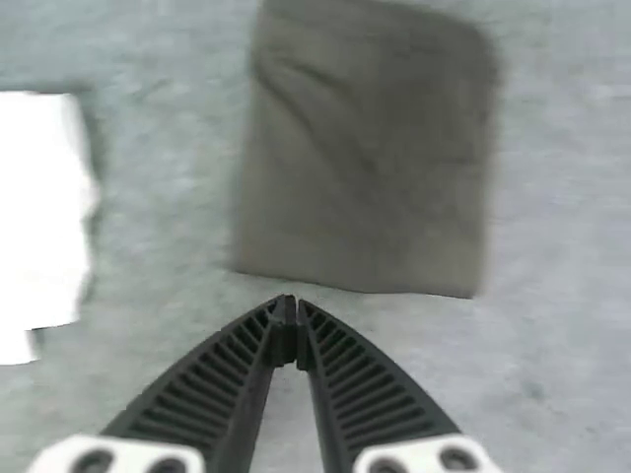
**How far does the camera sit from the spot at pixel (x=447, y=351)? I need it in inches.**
Close to 12.0 inches.

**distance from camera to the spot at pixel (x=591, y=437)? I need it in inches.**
12.9 inches from the camera.

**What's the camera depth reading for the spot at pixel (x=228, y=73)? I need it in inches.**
It's 10.5 inches away.

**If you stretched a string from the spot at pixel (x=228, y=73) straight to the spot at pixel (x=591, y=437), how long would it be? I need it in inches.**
They're about 14.1 inches apart.

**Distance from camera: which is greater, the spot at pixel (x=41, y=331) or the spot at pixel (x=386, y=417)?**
The spot at pixel (x=41, y=331) is more distant.

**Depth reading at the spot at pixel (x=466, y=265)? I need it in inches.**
Roughly 10.6 inches.

